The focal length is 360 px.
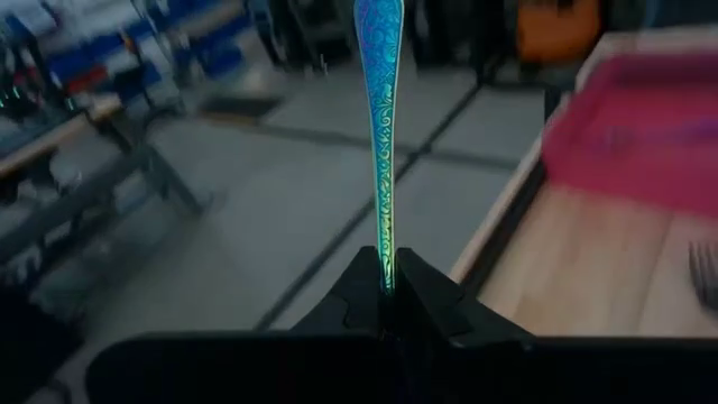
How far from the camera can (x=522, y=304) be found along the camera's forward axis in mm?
354

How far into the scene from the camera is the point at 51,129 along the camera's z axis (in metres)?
1.809

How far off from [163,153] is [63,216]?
5.542 feet

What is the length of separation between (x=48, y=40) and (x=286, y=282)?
434.0cm

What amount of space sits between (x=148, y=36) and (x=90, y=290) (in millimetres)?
3644

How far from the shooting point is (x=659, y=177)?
356mm

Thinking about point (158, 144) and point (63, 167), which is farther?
point (158, 144)

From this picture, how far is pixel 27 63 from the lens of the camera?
1.906m

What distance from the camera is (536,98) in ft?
7.007

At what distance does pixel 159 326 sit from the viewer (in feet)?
5.682

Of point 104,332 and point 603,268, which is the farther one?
point 104,332

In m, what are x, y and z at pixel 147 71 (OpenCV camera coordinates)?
(-2.658, -1.664, 4.470)

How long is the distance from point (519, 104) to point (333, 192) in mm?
1216

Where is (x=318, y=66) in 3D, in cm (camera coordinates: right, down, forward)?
(-45.0, -143.5, 375.6)

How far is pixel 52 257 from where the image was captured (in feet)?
6.860

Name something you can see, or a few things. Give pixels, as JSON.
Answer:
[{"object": "blue iridescent fork", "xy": [377, 112]}]

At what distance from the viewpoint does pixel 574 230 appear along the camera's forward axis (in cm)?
39.7

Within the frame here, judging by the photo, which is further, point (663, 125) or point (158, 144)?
point (158, 144)
